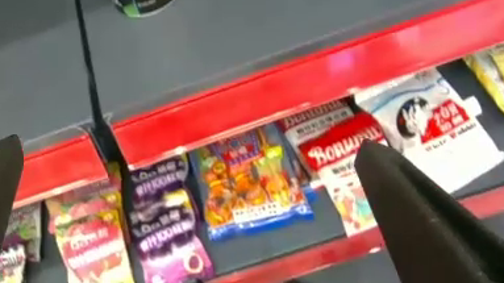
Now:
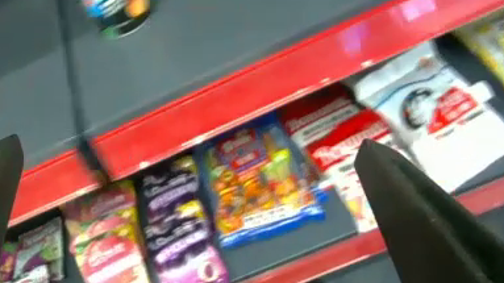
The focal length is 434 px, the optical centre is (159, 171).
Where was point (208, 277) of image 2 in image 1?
[193, 268]
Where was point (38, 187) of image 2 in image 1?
[43, 173]
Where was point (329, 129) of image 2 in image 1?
[324, 129]
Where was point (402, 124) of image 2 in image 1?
[396, 131]
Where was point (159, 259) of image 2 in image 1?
[143, 247]
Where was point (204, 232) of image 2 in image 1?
[191, 222]
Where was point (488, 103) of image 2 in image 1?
[478, 118]
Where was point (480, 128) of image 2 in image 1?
[470, 142]
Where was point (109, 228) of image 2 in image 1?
[93, 211]
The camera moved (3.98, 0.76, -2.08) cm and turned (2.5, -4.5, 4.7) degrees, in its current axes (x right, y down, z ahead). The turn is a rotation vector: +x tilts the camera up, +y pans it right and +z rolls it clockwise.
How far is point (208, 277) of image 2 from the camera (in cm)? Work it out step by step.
Match in image 1: (193, 268)
Lens distortion: small
With the camera's turn undone = (193, 268) rotated by (-2.5, 4.5, -4.7) degrees = (237, 285)
Shift in x = 237 - 208 = 29 px
Pixels from centre = 237 - 159 = 78 px
Depth = (focal length * move right - pixels from centre * move ahead) / shift = (434 * 3.98 - 78 * (-2.08)) / 29 = (1727.32 - (-162.24)) / 29 = 1889.56 / 29 = 65.2 cm
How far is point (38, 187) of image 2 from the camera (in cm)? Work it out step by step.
Match in image 1: (43, 173)
Lens distortion: small
With the camera's turn undone = (43, 173) rotated by (-2.5, 4.5, -4.7) degrees = (80, 200)
Shift in x = 80 - 38 = 42 px
Pixels from centre = 80 - 159 = -79 px
Depth = (focal length * move right - pixels from centre * move ahead) / shift = (434 * 3.98 - (-79) * (-2.08)) / 42 = (1727.32 - 164.32) / 42 = 1563 / 42 = 37.2 cm
